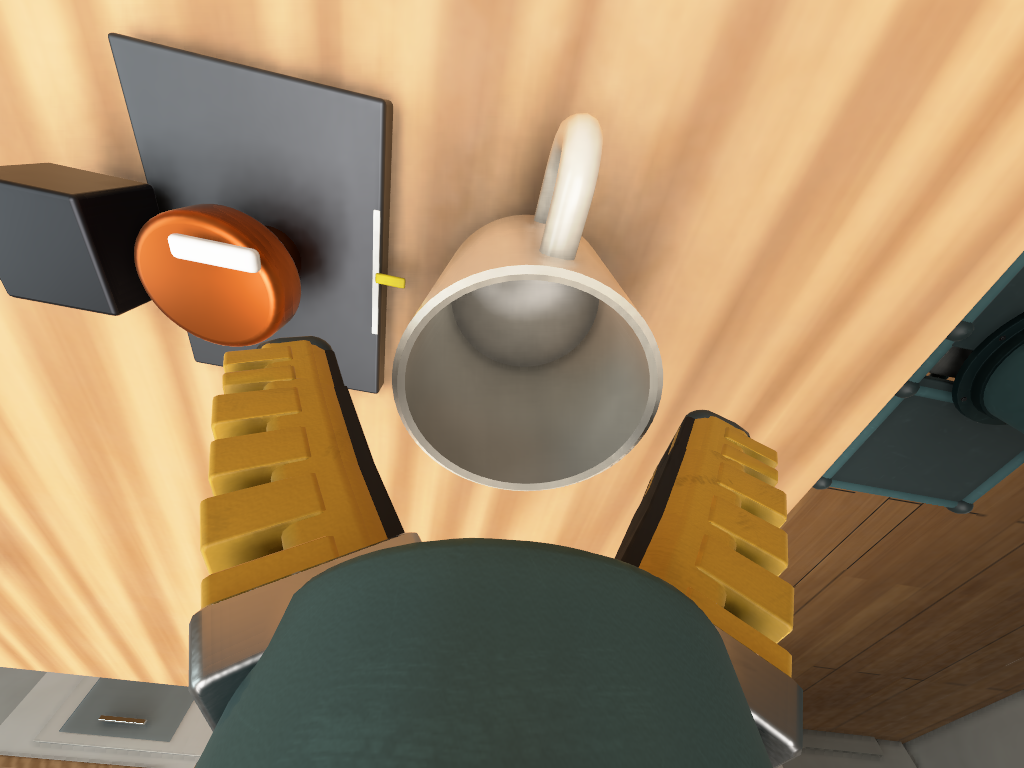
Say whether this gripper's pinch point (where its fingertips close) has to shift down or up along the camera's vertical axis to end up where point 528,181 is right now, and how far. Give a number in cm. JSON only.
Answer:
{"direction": "up", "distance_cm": 10.1}

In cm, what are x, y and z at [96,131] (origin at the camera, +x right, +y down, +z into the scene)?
(-17.6, -10.7, 16.6)

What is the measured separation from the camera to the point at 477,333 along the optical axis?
0.679 ft

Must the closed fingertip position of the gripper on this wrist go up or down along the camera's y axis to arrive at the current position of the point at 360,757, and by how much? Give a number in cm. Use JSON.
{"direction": "down", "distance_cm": 1.6}

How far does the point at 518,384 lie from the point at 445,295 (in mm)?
101

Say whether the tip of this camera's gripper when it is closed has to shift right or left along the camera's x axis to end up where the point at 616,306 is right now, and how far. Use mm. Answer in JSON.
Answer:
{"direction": "right", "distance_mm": 30}

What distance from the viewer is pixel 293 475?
2.62 inches

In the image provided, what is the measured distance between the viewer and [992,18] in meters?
0.141

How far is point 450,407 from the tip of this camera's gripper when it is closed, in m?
0.050

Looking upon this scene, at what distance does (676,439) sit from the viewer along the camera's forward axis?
4.26 inches

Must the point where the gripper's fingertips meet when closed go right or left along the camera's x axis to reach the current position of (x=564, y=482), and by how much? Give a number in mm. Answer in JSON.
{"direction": "right", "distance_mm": 21}

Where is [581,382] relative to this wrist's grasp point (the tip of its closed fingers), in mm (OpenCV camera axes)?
(34, -12, 66)

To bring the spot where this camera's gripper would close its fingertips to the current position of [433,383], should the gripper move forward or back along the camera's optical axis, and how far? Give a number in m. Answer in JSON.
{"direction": "forward", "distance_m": 0.039}

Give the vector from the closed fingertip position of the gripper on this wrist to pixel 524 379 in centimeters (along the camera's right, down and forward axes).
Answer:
(0.8, -1.4, 8.9)

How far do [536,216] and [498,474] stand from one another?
10.5 centimetres

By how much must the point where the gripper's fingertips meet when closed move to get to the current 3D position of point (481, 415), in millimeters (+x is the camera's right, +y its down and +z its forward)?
(-12, 2, 56)

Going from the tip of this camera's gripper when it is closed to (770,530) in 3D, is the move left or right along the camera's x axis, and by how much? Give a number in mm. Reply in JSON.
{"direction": "right", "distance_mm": 53}

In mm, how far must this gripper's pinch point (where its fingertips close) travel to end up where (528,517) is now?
199

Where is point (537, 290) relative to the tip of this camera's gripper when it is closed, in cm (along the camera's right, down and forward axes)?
(1.4, -5.8, 7.6)
